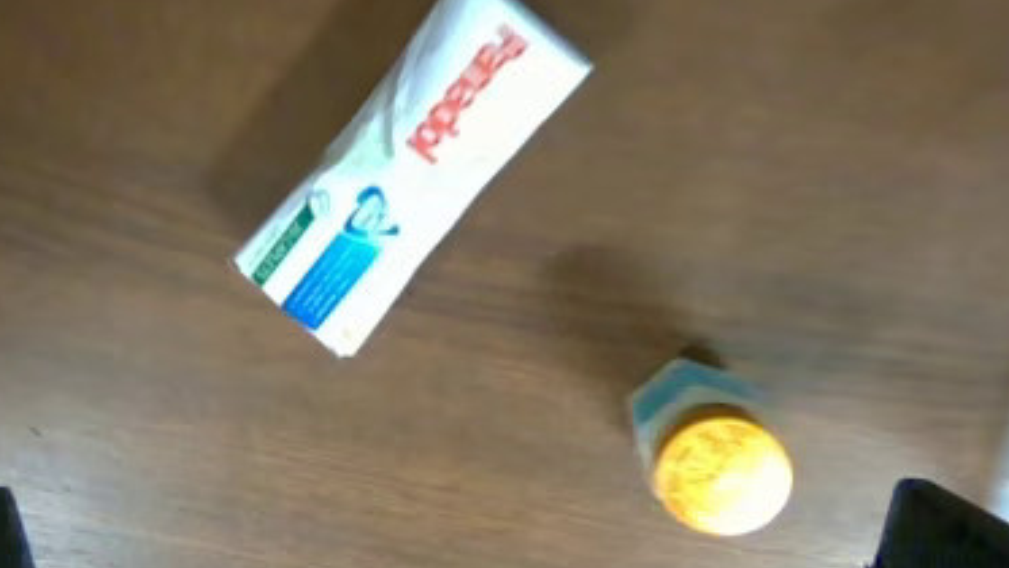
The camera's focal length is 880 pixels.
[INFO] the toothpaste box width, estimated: 4 cm.
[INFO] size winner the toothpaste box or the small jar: The toothpaste box.
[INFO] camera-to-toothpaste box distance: 27 cm.
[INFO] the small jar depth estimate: 26 cm.
